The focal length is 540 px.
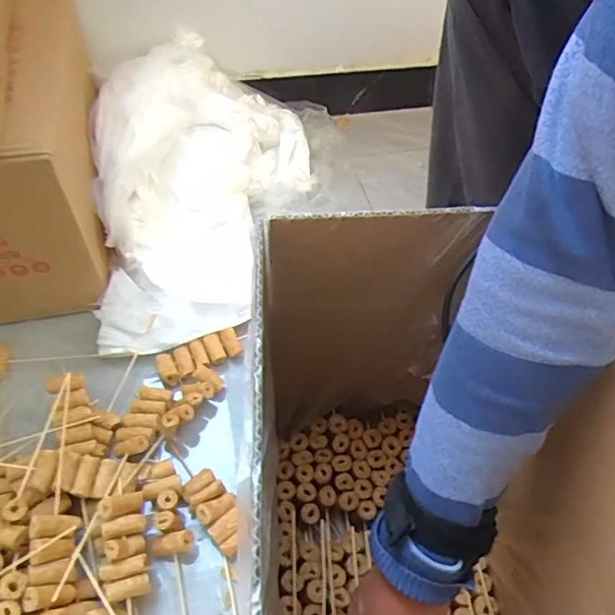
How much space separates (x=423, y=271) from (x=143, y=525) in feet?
1.141

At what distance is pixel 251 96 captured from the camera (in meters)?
0.859

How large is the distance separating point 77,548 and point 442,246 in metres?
0.412

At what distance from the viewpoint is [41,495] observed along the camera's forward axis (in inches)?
20.38

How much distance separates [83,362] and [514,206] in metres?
0.529

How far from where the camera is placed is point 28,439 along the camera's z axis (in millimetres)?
556

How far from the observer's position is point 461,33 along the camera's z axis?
1.259 ft

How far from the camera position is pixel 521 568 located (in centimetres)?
39.7

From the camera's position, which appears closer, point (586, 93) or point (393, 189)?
point (586, 93)

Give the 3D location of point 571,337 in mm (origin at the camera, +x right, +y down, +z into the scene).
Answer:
(133, 15, 269)

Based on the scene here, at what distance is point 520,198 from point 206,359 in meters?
0.460

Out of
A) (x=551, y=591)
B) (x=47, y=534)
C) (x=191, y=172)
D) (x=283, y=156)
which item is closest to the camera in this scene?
(x=551, y=591)

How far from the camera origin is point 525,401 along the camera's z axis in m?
0.283

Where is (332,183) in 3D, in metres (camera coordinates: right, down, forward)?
(0.039, -0.192, 0.841)

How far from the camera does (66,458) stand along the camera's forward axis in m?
0.525

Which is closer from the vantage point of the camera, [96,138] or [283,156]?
[96,138]

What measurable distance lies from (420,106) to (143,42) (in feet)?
1.648

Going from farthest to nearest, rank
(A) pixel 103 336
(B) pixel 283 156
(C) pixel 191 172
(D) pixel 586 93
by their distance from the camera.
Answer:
(B) pixel 283 156 > (C) pixel 191 172 > (A) pixel 103 336 > (D) pixel 586 93

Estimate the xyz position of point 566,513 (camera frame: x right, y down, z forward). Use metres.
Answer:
(0.164, 0.130, 0.338)

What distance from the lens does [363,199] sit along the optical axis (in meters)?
0.871

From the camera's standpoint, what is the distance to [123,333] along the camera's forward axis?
2.114 ft

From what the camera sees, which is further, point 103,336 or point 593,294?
point 103,336

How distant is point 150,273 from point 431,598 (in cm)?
49.0
